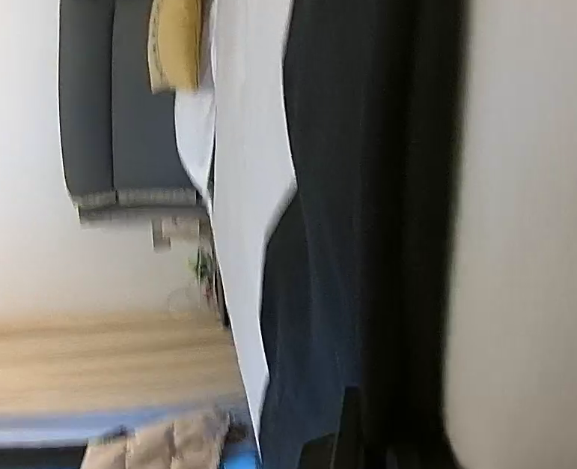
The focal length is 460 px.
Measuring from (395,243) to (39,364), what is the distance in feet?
7.048

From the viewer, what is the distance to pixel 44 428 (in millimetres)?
1640

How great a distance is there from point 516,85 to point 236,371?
1926 millimetres

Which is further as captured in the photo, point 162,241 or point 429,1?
point 162,241

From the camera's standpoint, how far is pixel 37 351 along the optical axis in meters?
1.899

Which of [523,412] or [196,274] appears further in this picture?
[196,274]

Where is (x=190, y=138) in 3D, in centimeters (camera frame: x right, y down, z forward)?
(-33.2, -31.8, 149.8)

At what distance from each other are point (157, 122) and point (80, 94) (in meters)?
0.348

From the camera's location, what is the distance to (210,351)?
1966 mm

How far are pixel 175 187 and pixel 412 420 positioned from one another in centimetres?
190.1

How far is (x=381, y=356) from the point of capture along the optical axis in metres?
0.106

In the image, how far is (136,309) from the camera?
90.34 inches

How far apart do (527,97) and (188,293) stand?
7.679 ft

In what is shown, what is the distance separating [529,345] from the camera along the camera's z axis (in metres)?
0.081

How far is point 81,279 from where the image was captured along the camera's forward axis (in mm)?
2181

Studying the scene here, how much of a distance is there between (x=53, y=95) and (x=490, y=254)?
2180 mm

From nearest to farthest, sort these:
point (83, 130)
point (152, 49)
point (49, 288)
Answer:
point (152, 49) < point (83, 130) < point (49, 288)

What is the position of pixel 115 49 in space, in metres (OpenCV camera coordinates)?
(-0.694, -0.718, 1.610)

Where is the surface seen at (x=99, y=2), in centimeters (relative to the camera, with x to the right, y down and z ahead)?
(-75.9, -88.5, 151.0)

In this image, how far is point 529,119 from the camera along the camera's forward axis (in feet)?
0.266

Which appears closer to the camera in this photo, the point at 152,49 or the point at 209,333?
the point at 152,49

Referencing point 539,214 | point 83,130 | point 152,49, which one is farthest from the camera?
point 83,130

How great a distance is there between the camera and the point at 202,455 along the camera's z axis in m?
1.221
